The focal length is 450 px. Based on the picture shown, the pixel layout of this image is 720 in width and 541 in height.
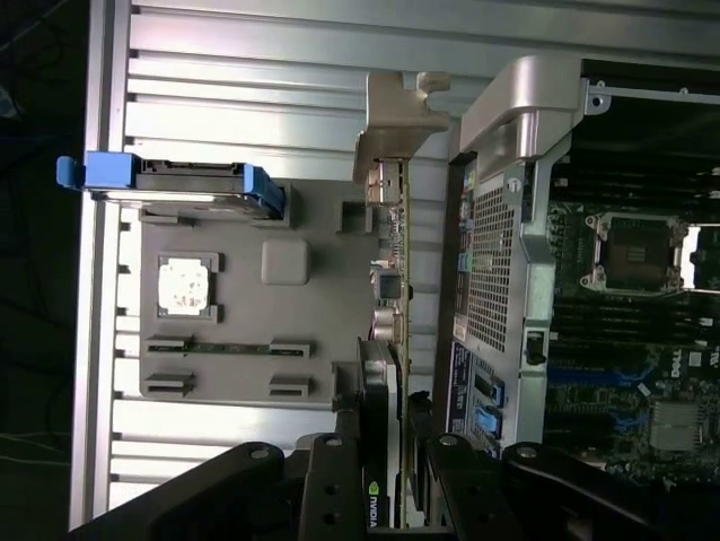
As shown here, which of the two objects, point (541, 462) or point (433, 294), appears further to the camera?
point (433, 294)

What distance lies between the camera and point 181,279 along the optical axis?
15.64 inches

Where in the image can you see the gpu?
(395,247)

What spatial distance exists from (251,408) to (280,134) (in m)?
0.261

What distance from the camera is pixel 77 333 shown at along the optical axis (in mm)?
410

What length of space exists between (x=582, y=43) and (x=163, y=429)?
1.786 feet

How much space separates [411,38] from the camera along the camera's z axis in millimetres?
415

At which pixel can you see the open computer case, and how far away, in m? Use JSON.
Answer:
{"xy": [506, 225], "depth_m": 0.296}

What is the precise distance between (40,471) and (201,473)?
5.241ft

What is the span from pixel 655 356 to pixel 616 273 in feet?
0.288

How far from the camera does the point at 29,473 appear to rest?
1.284 metres

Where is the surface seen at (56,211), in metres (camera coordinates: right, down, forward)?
(-0.862, -0.167, 1.250)

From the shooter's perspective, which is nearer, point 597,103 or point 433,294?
point 597,103

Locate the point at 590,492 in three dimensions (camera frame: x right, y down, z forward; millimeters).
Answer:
(46, 44, 87)

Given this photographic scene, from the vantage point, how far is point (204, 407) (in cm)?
42.5

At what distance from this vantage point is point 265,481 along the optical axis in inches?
3.75

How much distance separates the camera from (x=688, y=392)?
0.417m

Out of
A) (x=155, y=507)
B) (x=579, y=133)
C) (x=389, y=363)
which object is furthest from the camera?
(x=579, y=133)

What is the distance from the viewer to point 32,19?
1239 millimetres
